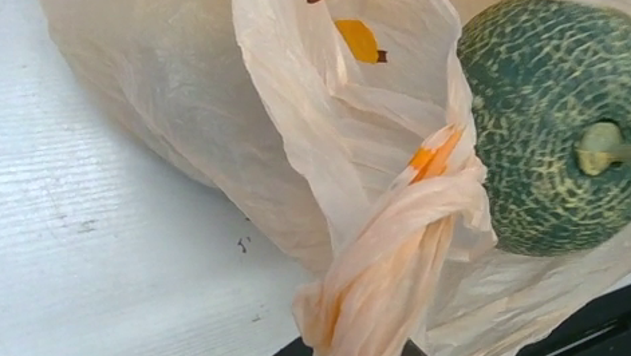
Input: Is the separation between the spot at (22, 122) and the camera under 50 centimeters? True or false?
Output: true
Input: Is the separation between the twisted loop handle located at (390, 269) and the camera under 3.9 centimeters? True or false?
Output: false
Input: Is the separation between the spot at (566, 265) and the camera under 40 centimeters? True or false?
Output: true
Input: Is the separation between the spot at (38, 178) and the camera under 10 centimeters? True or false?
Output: false
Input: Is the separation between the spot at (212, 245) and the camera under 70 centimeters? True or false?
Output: true
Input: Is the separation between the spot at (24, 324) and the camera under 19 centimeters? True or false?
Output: false
